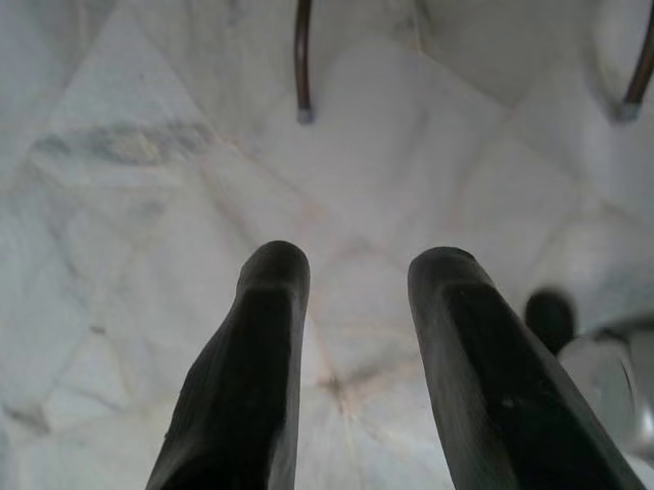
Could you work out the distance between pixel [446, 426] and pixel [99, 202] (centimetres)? 75.7
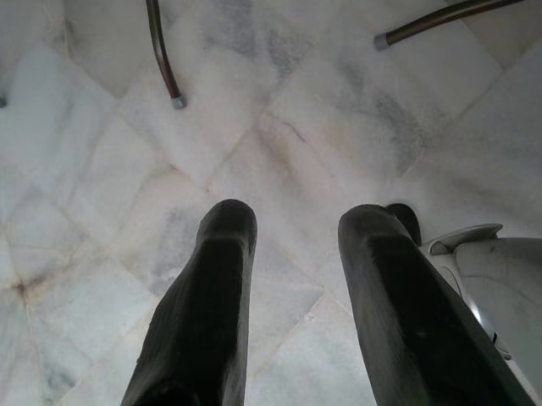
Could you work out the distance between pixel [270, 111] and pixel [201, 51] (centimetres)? 17.3
